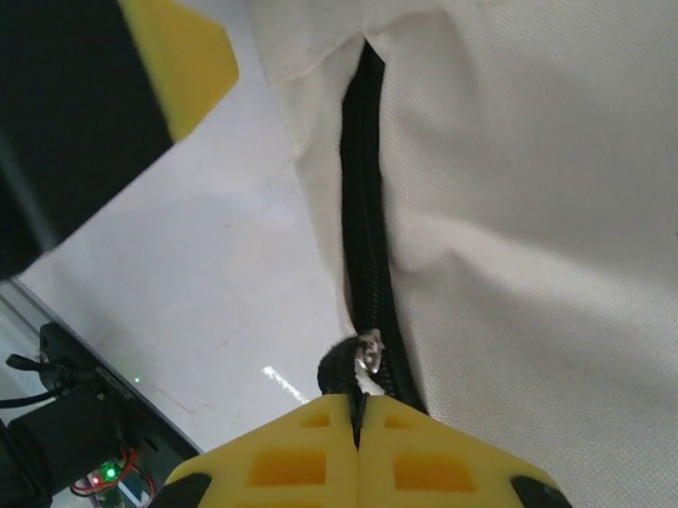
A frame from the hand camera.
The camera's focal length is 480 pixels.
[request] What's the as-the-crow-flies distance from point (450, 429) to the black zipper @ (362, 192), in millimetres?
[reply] roughly 141 millimetres
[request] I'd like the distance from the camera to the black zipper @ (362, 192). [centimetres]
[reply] roughly 20.6 centimetres
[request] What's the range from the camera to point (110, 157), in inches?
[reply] roughly 4.1 inches
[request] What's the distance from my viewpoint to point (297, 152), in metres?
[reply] roughly 0.227 metres
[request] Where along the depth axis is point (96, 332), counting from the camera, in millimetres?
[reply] roughly 382 millimetres
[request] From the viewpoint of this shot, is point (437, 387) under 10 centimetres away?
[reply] no
